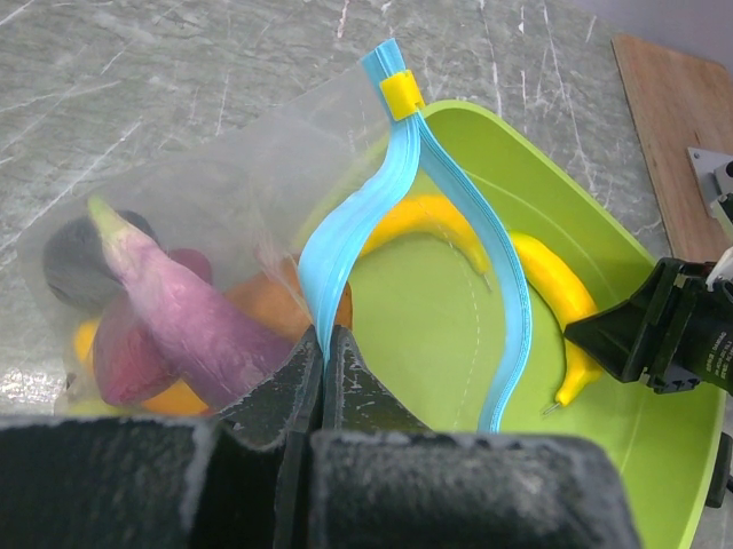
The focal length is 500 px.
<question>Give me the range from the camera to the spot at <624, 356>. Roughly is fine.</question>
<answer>Approximately 395 mm.</answer>
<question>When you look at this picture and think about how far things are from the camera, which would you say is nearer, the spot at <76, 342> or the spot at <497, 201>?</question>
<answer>The spot at <76, 342>.</answer>
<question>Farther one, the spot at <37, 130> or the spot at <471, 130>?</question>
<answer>The spot at <471, 130>.</answer>
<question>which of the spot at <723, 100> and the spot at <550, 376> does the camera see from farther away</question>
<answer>The spot at <723, 100>.</answer>
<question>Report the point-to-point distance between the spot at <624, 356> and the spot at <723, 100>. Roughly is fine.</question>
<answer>Approximately 547 mm.</answer>
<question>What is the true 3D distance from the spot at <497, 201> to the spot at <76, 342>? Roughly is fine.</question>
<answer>Approximately 370 mm.</answer>
